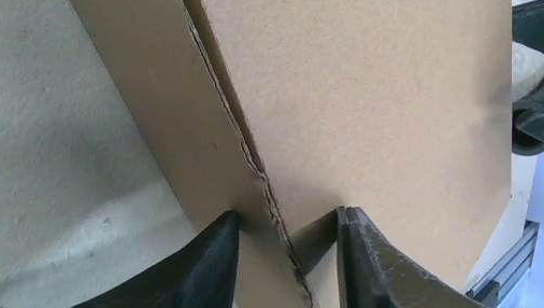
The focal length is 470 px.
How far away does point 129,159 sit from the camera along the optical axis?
160 millimetres

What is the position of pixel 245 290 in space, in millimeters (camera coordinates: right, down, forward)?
(-6, 33, 115)

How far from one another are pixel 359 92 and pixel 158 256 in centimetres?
9.6

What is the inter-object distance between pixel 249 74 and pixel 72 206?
0.077 metres

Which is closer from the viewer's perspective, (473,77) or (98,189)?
(98,189)

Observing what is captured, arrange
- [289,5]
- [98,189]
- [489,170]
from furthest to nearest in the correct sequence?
[489,170] → [98,189] → [289,5]

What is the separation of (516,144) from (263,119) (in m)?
0.401

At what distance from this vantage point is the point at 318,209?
0.140 meters

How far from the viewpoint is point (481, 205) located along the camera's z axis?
9.94 inches

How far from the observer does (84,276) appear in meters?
0.158

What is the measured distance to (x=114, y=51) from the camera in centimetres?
13.4

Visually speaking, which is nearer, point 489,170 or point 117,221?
point 117,221

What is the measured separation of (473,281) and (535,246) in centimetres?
26.6

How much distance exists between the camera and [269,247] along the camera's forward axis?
140mm

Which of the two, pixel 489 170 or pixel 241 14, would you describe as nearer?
pixel 241 14

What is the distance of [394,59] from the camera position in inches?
5.97

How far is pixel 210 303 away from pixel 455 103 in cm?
15.4

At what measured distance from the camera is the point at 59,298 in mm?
154

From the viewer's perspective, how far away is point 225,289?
3.62 inches

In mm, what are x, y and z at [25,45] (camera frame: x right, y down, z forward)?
(-66, -29, 130)

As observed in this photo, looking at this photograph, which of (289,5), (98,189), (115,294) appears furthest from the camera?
(98,189)

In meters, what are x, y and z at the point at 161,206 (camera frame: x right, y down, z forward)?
(-0.039, 0.019, 0.174)
